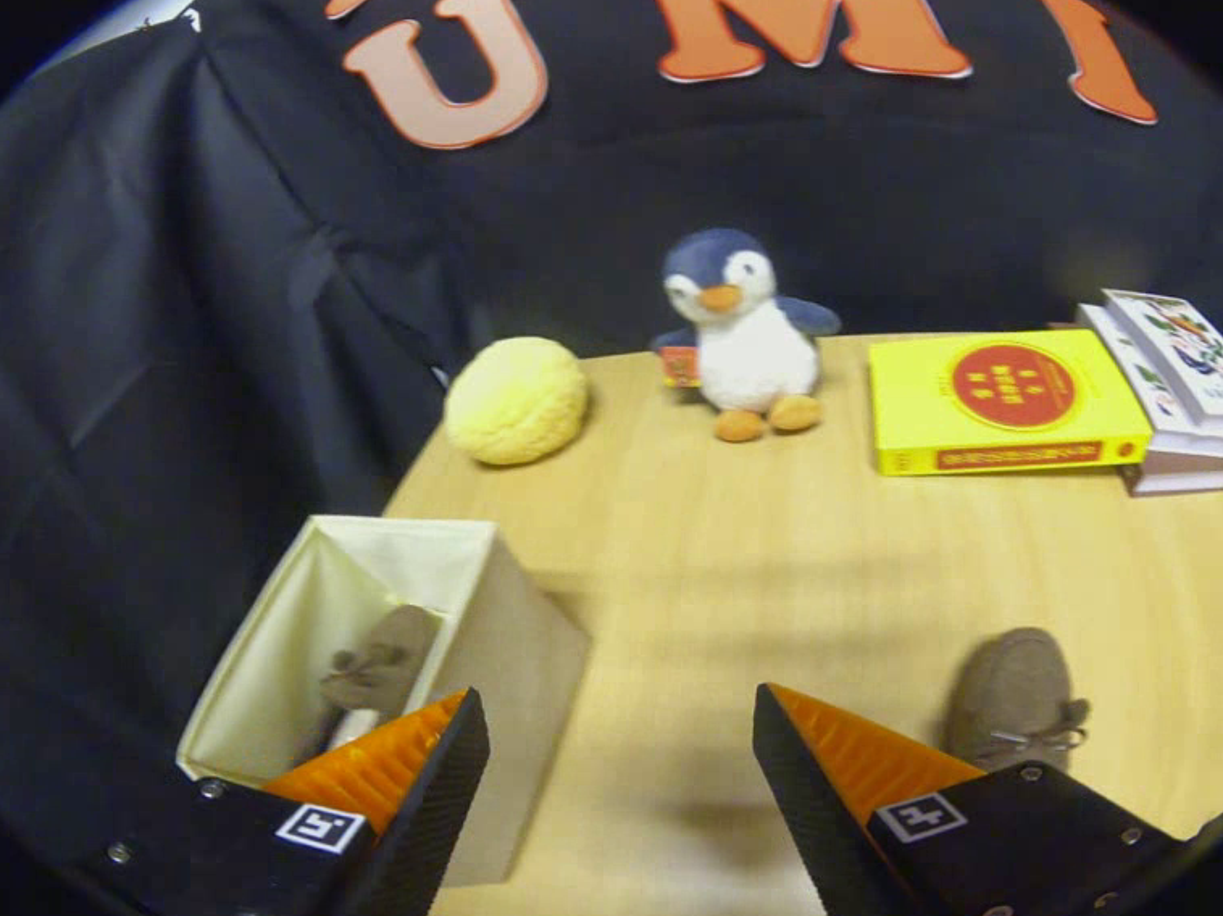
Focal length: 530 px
For a viewer looking at a mirror reflection of this photo, which item sits on the left-hand side, the yellow book at (1004, 402) or the yellow plush ball at (517, 399)? The yellow book
To keep a tool well away from the yellow book at (1004, 402), on which side of the penguin toy at (746, 334) should it wait, right or left in the image? Left
When shrinking the frame from the left edge only, which survives the crop longest, the yellow plush ball at (517, 399) or the penguin toy at (746, 334)? The penguin toy
